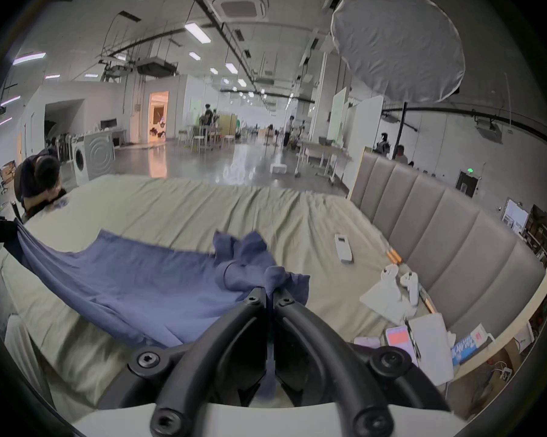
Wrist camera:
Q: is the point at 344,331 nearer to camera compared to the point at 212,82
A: Yes.
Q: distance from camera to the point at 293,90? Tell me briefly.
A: The distance from the camera to the point at 293,90 is 6.12 meters.
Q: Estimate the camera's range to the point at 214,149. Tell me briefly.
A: Seen from the camera, the point at 214,149 lies at a depth of 5.08 meters.
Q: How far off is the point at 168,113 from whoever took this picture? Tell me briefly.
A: In this image, the depth of the point at 168,113 is roughly 5.35 meters.
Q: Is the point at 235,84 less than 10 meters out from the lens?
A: Yes.
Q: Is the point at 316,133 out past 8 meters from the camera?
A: No.
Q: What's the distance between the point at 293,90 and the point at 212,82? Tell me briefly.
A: Going straight from the point at 293,90 to the point at 212,82 covers 3.64 meters.
